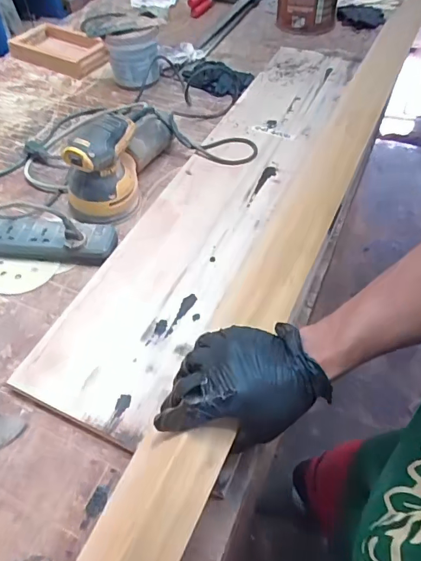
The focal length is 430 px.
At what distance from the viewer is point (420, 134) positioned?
7.416 feet

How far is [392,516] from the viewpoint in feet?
1.18

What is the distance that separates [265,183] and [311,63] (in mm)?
468

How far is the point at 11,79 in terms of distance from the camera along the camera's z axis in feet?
3.54

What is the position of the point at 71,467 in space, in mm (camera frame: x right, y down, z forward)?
(-153, 206, 481)

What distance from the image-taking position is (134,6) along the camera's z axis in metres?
1.44

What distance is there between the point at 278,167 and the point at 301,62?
0.41m

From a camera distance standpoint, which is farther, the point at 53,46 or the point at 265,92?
the point at 53,46

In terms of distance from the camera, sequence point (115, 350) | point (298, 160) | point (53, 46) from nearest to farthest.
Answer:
point (115, 350) → point (298, 160) → point (53, 46)

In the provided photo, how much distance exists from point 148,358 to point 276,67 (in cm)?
81.0

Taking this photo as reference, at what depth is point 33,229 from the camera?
67.5 cm

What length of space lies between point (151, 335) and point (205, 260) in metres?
0.15

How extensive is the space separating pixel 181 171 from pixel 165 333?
33.5cm

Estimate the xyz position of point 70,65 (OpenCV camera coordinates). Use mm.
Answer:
(-363, -557, 1096)

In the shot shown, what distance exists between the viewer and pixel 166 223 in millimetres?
689

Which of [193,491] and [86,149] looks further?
[86,149]

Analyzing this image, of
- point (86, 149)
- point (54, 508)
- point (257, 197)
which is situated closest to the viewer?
point (54, 508)

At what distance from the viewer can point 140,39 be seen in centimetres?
95.3

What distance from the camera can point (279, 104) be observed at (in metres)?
0.90

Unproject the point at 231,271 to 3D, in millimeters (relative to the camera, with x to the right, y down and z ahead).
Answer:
(31, -14, 631)

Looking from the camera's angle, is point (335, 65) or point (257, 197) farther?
point (335, 65)

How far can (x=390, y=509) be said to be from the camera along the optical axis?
373 millimetres

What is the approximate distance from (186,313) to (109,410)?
0.15m
